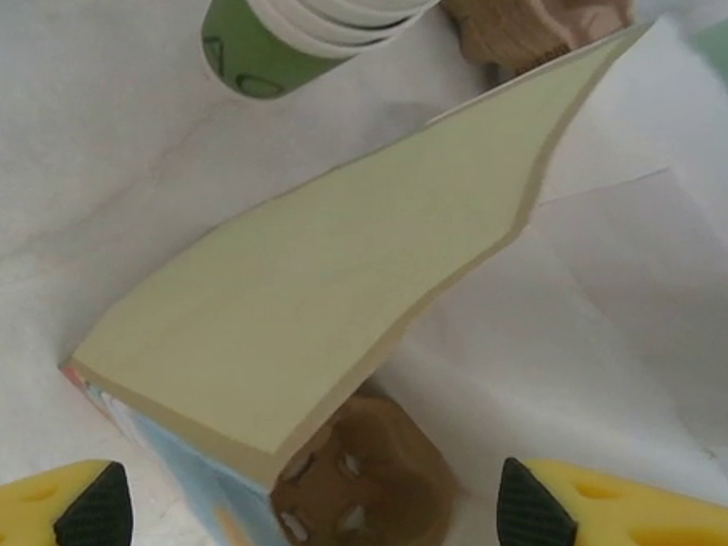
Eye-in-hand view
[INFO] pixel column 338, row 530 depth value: 359 millimeters
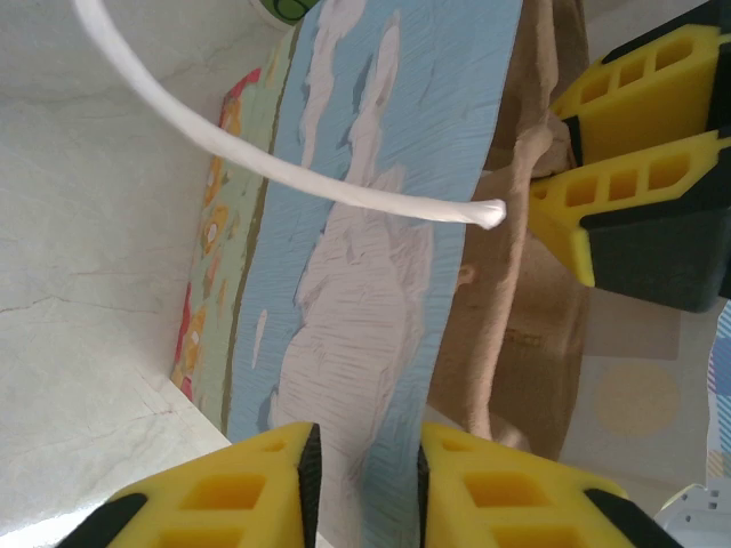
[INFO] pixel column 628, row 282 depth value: 141 millimeters
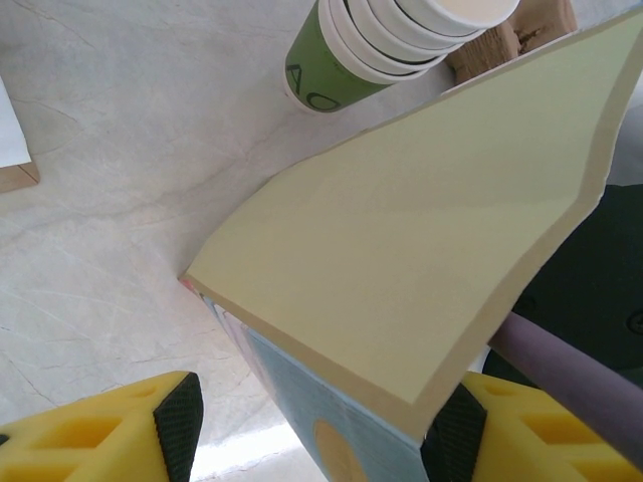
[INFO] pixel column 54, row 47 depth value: 263 millimeters
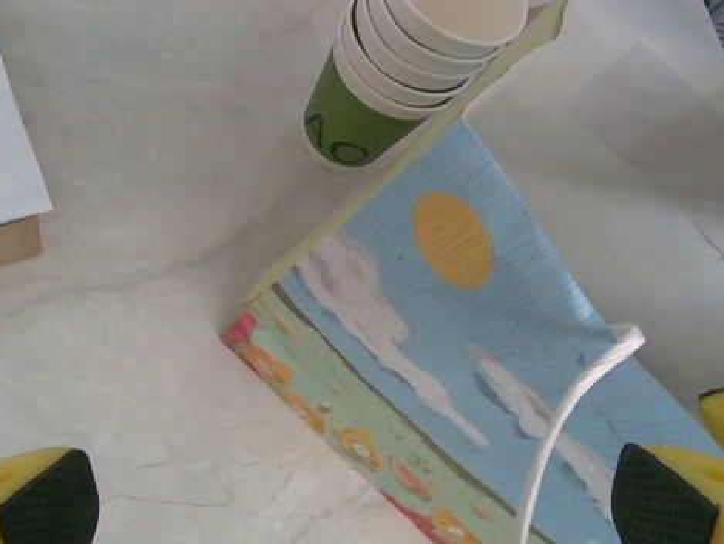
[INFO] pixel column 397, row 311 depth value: 213 millimeters
